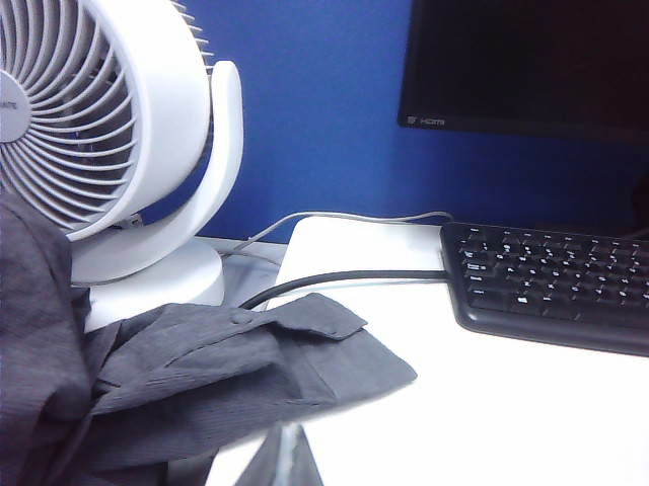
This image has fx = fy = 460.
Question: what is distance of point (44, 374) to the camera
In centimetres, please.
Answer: 17.9

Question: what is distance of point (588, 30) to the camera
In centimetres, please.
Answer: 35.9

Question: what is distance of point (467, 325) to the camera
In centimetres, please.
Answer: 34.4

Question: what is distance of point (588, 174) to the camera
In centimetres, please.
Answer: 53.9

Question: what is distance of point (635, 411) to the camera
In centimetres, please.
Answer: 28.0

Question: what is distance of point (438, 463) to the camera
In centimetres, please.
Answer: 23.6

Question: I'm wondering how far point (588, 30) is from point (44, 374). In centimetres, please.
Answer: 42.0

